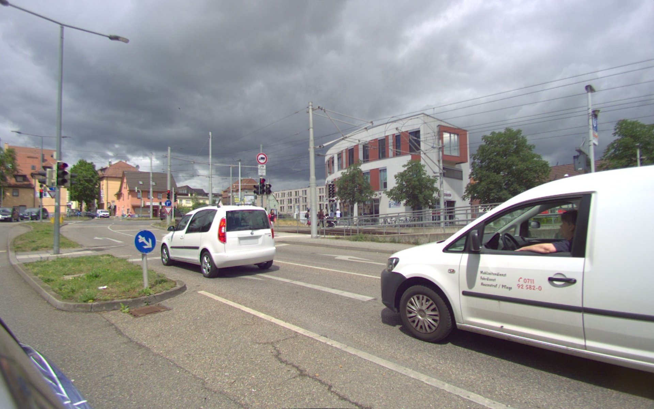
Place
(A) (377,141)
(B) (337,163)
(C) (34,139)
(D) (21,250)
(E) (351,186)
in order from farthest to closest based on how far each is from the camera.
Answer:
(B) (337,163) > (A) (377,141) > (E) (351,186) > (C) (34,139) > (D) (21,250)

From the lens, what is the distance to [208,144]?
134ft

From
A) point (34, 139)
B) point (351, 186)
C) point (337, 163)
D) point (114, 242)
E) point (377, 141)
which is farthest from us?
point (337, 163)

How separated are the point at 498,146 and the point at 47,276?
31.5m

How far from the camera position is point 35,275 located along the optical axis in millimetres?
7925

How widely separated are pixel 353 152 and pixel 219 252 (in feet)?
144

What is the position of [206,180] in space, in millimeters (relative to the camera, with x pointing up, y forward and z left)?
(2649, 40286, 13651)

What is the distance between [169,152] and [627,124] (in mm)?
36501

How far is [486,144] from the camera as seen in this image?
30.9 m

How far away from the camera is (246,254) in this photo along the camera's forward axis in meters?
7.59

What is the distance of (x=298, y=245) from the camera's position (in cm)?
1440

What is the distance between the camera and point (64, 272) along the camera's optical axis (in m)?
8.15

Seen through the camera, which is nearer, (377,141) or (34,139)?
(34,139)

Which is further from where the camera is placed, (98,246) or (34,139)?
(34,139)

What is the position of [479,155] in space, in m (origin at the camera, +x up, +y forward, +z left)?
(4.26, 31.08, -14.36)

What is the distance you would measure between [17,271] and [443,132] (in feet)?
138

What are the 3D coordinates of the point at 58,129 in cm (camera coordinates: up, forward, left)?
(258, 1212, 940)

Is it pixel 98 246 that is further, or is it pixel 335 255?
pixel 98 246

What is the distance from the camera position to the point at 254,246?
7.78 metres

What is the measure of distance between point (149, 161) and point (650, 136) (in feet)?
197

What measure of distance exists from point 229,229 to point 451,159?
4014cm

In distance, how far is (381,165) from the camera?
44.9 m

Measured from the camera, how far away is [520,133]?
95.1ft
